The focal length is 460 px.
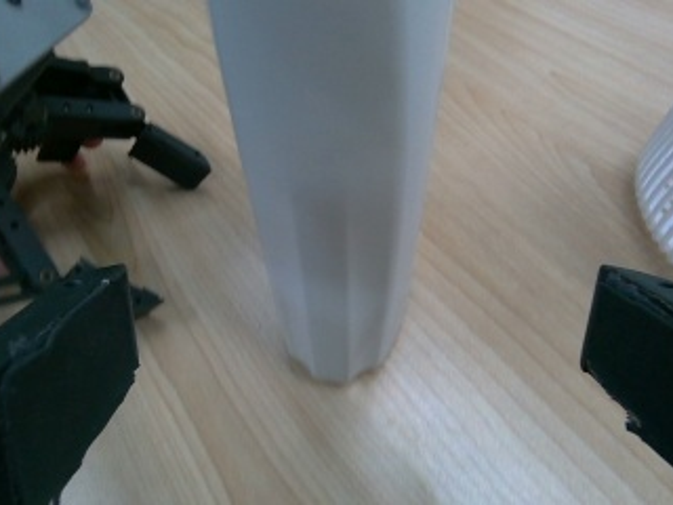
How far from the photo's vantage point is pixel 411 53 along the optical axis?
0.277ft

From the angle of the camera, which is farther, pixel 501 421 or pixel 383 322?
pixel 501 421

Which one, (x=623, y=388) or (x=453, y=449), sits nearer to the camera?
(x=623, y=388)

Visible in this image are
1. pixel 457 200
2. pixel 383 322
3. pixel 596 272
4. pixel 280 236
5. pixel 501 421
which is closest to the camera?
pixel 280 236

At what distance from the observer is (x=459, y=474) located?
172 millimetres

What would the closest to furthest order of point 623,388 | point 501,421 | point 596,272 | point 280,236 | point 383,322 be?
point 623,388 < point 280,236 < point 383,322 < point 501,421 < point 596,272

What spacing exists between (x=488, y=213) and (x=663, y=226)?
75 millimetres

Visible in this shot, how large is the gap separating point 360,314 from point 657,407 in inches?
3.49

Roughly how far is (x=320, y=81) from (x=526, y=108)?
0.245 metres

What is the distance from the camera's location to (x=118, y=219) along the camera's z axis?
24.8cm

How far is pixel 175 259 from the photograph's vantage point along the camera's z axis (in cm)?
23.2

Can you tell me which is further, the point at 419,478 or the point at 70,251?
the point at 70,251

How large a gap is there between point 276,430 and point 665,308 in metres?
0.148

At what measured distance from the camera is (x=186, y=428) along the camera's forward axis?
18.4 cm

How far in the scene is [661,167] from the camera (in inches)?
8.54

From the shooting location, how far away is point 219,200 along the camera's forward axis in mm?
253

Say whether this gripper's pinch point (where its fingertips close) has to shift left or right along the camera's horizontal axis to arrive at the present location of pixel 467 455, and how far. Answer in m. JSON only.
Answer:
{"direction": "right", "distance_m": 0.046}

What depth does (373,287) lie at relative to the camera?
139mm

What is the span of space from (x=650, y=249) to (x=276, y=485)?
0.203 m

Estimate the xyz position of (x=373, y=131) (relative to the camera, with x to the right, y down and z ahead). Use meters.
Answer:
(0.007, -0.025, 0.093)

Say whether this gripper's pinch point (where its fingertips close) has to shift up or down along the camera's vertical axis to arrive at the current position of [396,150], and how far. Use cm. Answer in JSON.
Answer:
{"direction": "up", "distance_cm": 2.8}

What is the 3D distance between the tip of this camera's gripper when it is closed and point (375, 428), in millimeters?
95

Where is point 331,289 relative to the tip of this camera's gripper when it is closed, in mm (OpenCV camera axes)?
(-6, 5, 24)

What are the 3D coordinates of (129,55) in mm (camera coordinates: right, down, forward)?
(-158, -150, 339)

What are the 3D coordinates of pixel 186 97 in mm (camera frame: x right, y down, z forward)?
(-103, -105, 307)

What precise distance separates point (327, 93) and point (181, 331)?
0.514ft

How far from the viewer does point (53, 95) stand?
0.210 m
